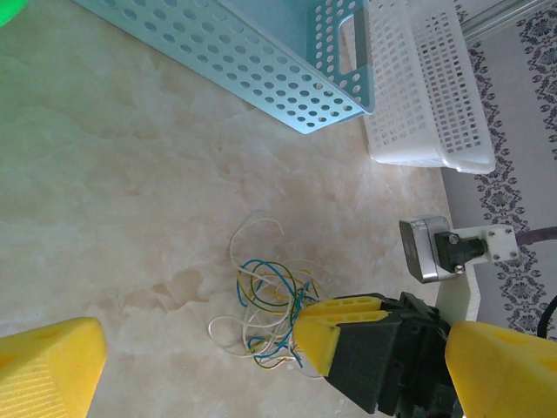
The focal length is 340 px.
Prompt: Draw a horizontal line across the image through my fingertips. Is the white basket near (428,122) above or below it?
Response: above

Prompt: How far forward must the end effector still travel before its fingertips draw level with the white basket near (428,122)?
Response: 32.6 cm

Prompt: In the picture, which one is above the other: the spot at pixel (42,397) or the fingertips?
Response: the fingertips

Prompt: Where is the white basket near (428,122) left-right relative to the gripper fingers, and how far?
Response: right by 17.5 cm

